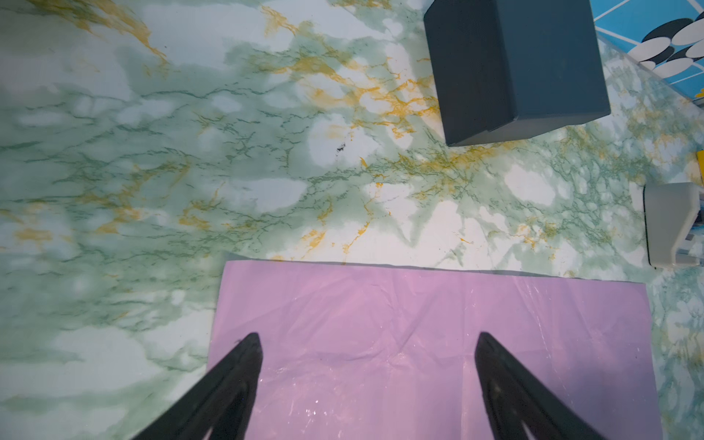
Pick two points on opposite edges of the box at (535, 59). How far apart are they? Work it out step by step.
Physical size: about 14.8 cm
Endpoints: (434, 77), (598, 48)
Size in the image = sqrt((598 - 434)^2 + (77 - 48)^2) = 167 px
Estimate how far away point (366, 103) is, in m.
0.216
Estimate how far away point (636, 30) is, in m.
0.417
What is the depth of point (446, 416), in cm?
21.7
